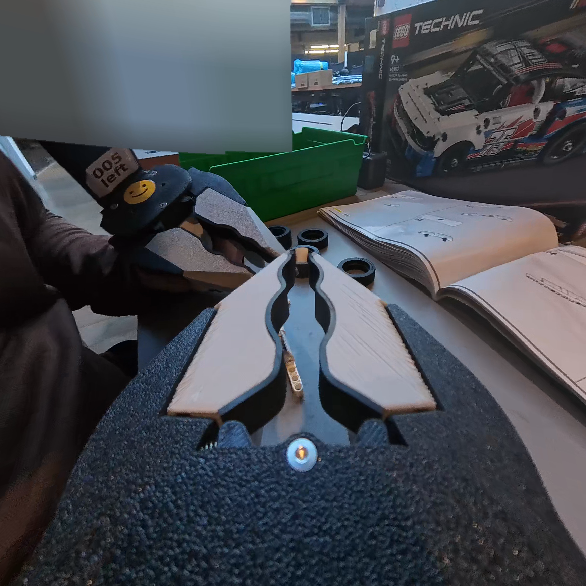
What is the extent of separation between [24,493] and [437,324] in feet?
1.106

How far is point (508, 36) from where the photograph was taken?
0.305 metres

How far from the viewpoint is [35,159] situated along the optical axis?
431.1cm

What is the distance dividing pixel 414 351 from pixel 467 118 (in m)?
0.470

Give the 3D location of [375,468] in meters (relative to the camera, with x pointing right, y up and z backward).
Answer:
(0.015, -0.032, -0.051)

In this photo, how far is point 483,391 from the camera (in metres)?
0.067

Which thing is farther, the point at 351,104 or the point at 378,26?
the point at 351,104

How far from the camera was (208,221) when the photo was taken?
19.4 centimetres

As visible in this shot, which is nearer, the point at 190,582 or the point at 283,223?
the point at 190,582

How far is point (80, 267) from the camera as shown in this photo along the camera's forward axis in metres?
0.296

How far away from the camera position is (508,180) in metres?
0.358

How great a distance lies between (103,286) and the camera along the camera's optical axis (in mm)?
300

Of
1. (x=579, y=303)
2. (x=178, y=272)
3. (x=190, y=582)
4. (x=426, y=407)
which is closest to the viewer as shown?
(x=190, y=582)

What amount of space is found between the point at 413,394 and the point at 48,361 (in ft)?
0.991

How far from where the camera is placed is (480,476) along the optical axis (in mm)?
52

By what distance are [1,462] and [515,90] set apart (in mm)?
613

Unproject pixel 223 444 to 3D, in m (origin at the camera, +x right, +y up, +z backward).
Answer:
(-0.014, -0.032, -0.059)

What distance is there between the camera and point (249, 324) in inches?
3.53

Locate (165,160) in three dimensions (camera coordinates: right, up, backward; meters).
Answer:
(-0.275, 0.291, -0.588)

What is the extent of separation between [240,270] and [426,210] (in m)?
0.324

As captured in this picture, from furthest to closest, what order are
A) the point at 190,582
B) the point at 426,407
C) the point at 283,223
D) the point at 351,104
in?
the point at 351,104
the point at 283,223
the point at 426,407
the point at 190,582

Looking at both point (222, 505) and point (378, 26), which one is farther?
point (378, 26)

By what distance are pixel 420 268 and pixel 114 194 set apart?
0.924ft
